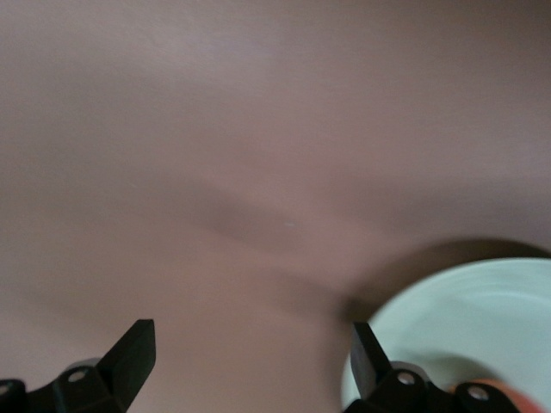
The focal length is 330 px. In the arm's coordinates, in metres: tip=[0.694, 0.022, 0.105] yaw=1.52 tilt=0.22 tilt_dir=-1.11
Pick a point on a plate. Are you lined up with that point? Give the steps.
Plate: at (471, 322)
Spot straight below the gripper: (288, 251)
Error right in the image ≈ 0.141 m
Error up in the image ≈ -0.046 m
Image right, in the arm's axes = (cos(yaw), sin(yaw)) = (cos(1.52), sin(1.52)) = (0.051, 0.999)
Image up, in the arm's axes = (-sin(yaw), cos(yaw)) = (-0.999, 0.051)
Move = error right * image right + error up * image up = 0.141 * (0.051, 0.999) + (-0.046) * (-0.999, 0.051) = (0.053, 0.139) m
Target = tip + move = (0.694, 0.022) + (0.053, 0.139) = (0.747, 0.161) m
Distance to move = sqrt(0.053^2 + 0.139^2) = 0.149 m
Lined up (within 0.02 m)? 0.149 >= 0.02, so no
